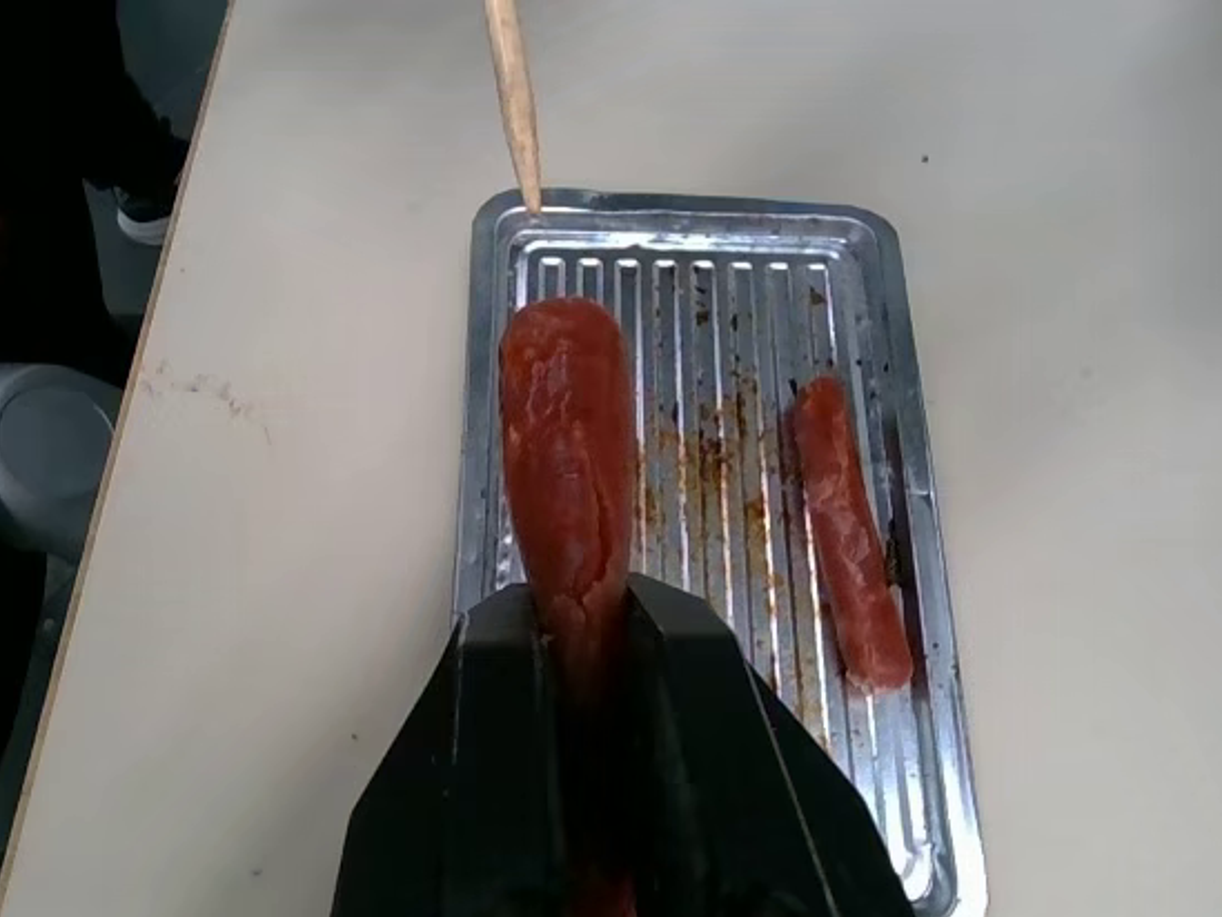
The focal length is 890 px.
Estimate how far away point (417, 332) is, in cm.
29.7
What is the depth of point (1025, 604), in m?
0.258
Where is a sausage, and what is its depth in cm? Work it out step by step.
Location: (871, 635)
Opposite edges: (807, 385), (885, 689)
Apparent size = sqrt((885 - 807)^2 + (689 - 385)^2) = 314 px
True size: about 9.3 cm
Distance from the camera = focal length * true size / apparent size = 890 * 9.3 / 314 = 26.4 cm
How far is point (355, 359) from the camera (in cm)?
29.5
